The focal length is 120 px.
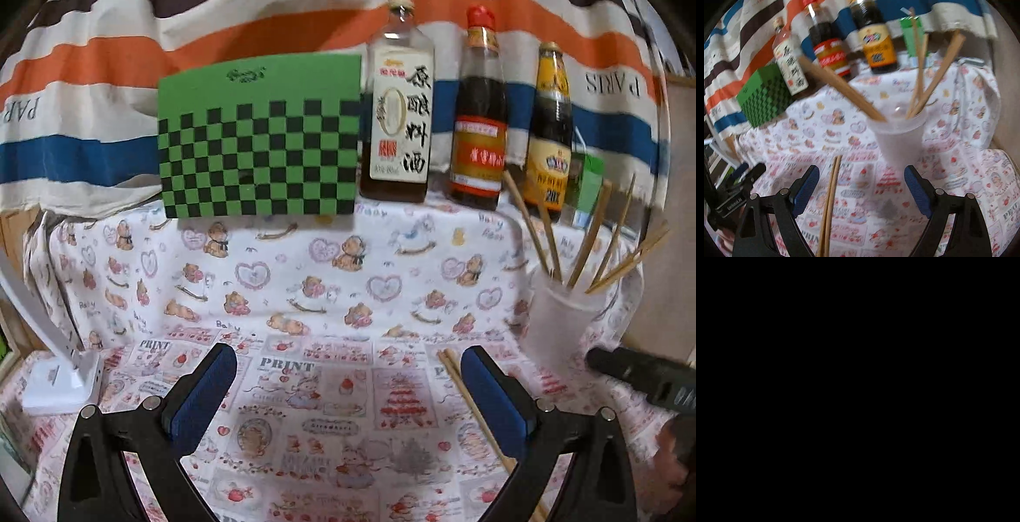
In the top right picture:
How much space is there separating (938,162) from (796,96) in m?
0.352

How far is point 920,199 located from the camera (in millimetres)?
71

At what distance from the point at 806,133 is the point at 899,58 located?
31.3 centimetres

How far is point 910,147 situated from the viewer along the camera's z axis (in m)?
0.174

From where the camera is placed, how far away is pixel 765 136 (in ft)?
1.057

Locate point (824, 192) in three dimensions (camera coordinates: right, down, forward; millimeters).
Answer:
(-72, 114, 207)

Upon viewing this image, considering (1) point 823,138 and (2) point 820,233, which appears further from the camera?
(1) point 823,138

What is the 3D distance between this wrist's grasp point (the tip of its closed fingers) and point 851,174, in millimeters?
111

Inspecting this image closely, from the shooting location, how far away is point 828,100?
235mm

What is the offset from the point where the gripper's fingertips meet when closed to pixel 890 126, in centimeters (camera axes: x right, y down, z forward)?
(3.6, -4.6, 2.3)

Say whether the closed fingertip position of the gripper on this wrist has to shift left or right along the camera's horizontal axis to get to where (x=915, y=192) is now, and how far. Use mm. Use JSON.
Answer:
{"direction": "right", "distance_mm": 40}

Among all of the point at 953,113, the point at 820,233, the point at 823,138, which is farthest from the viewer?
the point at 823,138

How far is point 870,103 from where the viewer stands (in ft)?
0.524

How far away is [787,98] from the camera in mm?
268

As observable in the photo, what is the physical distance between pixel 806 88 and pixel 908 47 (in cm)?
23.8

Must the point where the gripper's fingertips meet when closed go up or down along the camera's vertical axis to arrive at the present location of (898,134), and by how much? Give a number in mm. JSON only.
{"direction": "up", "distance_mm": 34}

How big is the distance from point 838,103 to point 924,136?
201 millimetres

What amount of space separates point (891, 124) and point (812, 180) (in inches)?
4.39

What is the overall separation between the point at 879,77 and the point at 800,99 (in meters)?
0.196

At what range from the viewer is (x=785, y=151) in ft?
1.161

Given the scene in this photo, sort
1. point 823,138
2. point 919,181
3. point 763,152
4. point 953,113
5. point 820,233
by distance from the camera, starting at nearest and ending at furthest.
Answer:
point 919,181, point 820,233, point 953,113, point 823,138, point 763,152

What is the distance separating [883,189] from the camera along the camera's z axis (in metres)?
0.182

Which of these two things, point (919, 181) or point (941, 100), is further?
point (941, 100)

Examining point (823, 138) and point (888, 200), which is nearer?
point (888, 200)

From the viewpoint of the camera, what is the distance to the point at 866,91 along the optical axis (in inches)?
8.50

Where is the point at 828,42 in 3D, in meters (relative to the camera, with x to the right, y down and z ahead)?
(-0.068, -0.183, 0.186)

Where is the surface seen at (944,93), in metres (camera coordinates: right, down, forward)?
(0.164, -0.080, 0.193)
